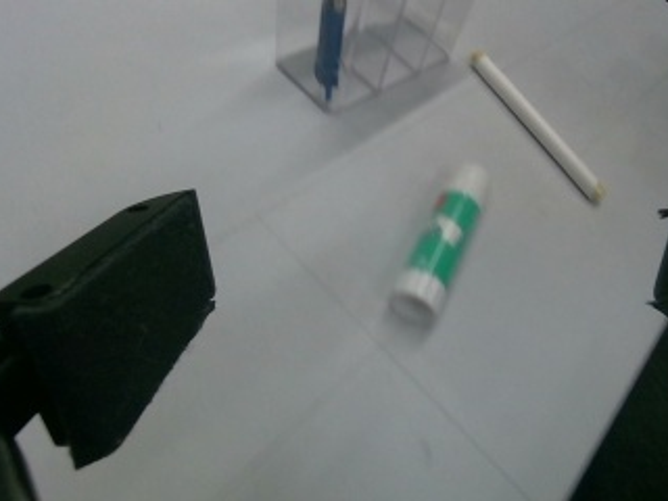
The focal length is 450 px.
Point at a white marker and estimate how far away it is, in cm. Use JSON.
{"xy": [495, 80], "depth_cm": 33.8}
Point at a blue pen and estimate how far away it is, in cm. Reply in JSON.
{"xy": [326, 63], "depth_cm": 26.2}
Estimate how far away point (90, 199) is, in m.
0.213
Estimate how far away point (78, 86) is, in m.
0.245
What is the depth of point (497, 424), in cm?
21.2
